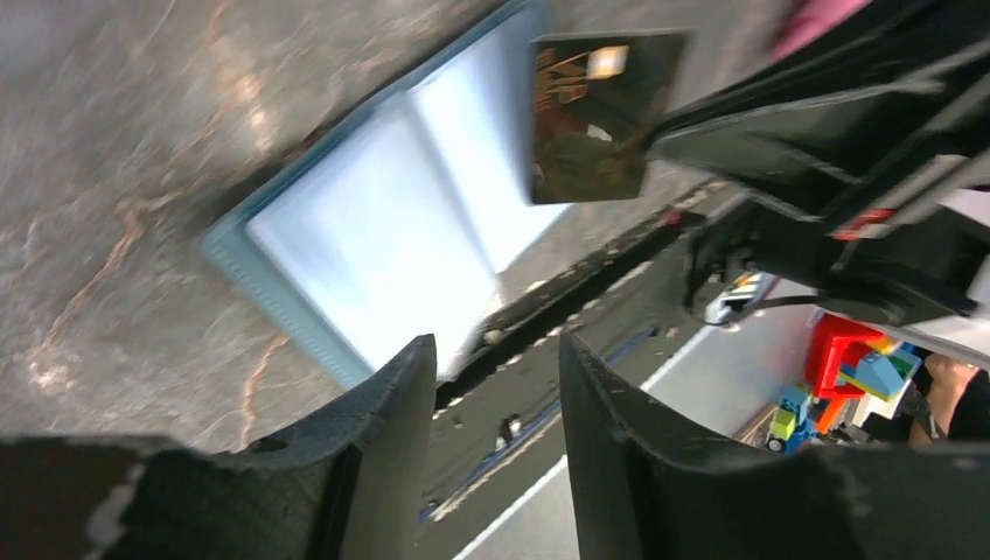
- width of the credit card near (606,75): 48 millimetres
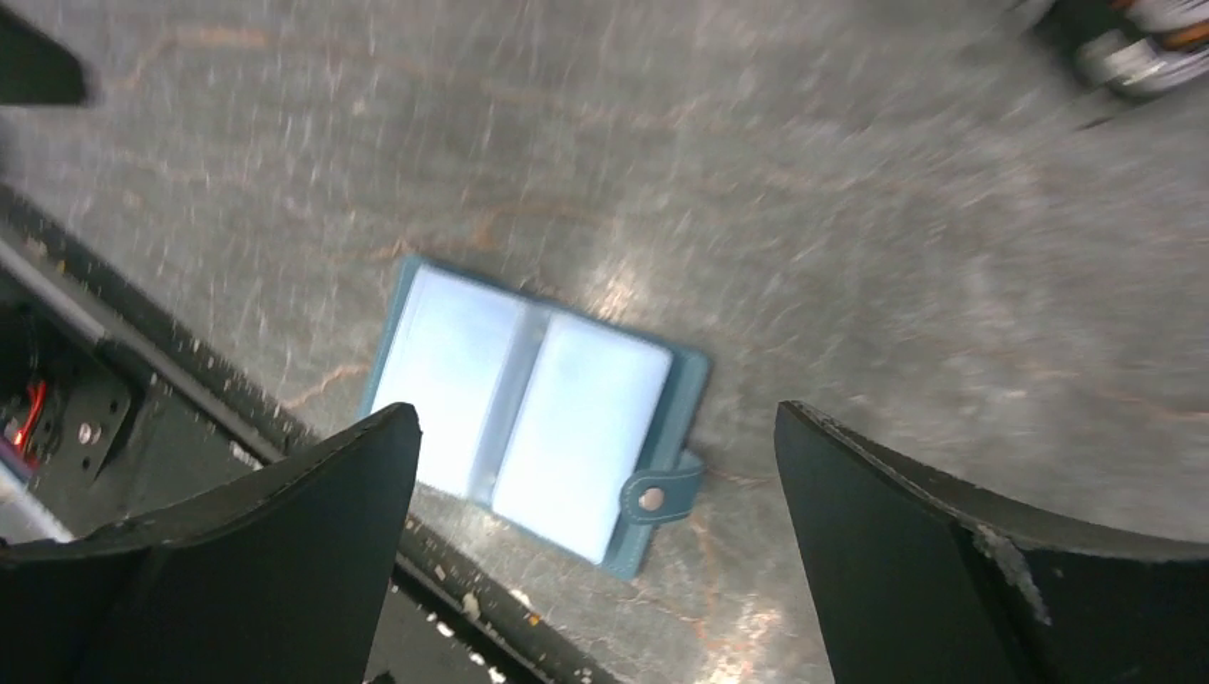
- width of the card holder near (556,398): 99 millimetres
